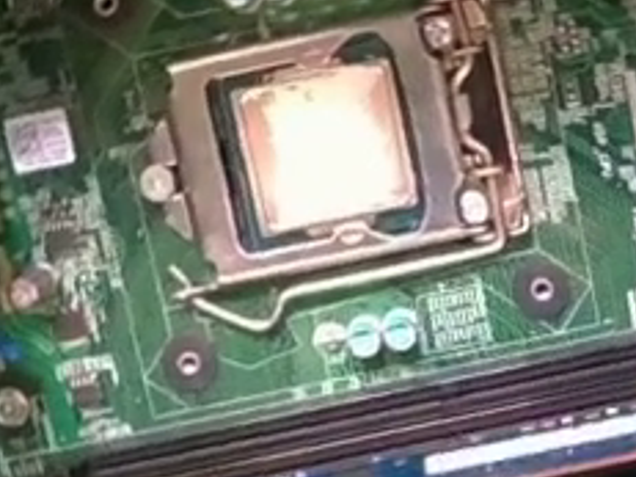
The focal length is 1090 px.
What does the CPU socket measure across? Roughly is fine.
Approximately 52 mm.
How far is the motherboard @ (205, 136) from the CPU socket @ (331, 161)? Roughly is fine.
Approximately 26 mm.
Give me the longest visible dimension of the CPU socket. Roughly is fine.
Approximately 73 mm.
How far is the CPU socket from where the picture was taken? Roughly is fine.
Approximately 219 mm.
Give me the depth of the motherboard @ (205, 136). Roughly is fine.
Approximately 219 mm.
